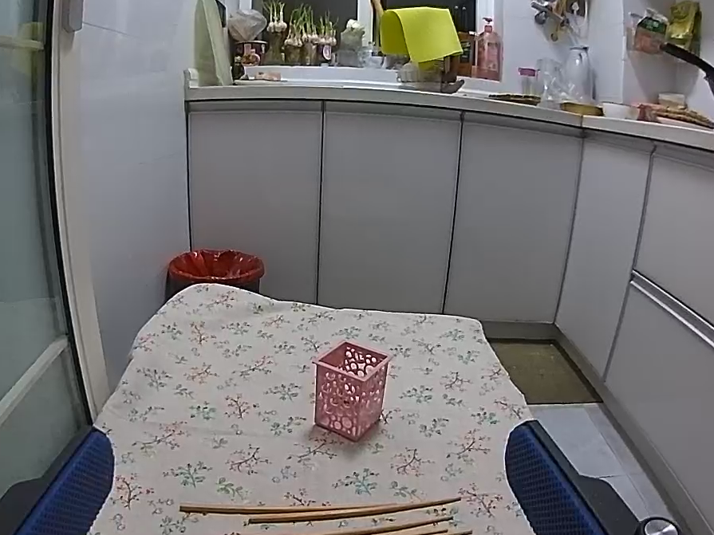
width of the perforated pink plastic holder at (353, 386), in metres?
About 0.093 metres
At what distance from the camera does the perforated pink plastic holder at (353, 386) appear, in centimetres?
About 60.0 centimetres
